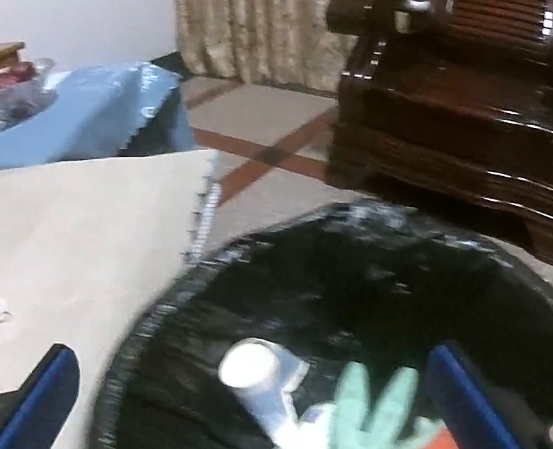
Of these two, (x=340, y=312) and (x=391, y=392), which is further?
(x=340, y=312)

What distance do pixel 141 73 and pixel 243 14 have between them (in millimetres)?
1447

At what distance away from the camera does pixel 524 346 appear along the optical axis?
27.9 centimetres

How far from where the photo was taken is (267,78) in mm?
2378

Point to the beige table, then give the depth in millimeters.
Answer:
(55,221), 461 millimeters

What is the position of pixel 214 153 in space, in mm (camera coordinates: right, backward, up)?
(-86, -599, 99)

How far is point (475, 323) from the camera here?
314 mm

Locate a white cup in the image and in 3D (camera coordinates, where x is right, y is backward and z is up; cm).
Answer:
(253, 369), at (-1.8, -34.1, -11.8)

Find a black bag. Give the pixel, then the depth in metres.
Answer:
(323, 228), 0.352 metres

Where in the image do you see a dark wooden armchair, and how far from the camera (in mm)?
[479,79], 1303 mm

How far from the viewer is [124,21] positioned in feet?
7.223

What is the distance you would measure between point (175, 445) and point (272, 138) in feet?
5.257

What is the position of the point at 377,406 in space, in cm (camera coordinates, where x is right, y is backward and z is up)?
(8.6, -33.6, -15.2)

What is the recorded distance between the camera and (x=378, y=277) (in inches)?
13.69

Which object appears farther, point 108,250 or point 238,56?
point 238,56

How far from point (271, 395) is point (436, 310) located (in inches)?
5.95

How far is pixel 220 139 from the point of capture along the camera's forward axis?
180.3 centimetres

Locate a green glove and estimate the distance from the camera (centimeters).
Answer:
(353, 444), 31.4 centimeters

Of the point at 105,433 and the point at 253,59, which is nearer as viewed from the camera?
the point at 105,433

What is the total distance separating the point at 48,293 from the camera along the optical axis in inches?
14.37

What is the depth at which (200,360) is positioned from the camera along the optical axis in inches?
13.30

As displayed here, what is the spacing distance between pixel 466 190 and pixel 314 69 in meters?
1.331
